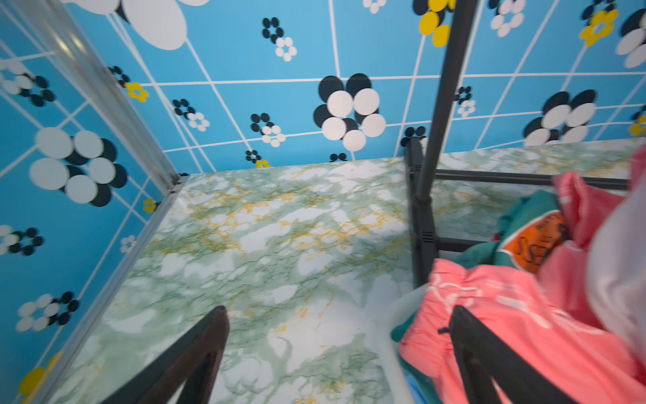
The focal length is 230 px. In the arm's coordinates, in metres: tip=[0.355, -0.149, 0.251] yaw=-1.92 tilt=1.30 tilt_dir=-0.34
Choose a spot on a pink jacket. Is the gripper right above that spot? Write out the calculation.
Pink jacket: pixel (506, 314)
Going straight down, the gripper lands: below the picture
Offset right in the picture ≈ 0.112 m
Offset up in the picture ≈ 0.023 m
Picture right, in the arm's axes = (cos(yaw), sin(yaw)) = (cos(-1.92), sin(-1.92)) = (-0.342, -0.940)
Picture up, in the arm's axes = (-sin(yaw), cos(yaw)) = (0.940, -0.342)
Move = offset right · picture right + offset up · picture up = 0.112 · (-0.342, -0.940) + 0.023 · (0.940, -0.342) = (-0.017, -0.113) m
New position = tip + move = (0.355, -0.149) + (-0.017, -0.113) = (0.338, -0.262) m
Distance to move = √((-0.017)² + (-0.113)²) = 0.114 m
Lined up (within 0.02 m)? 0.114 ≥ 0.02, so no
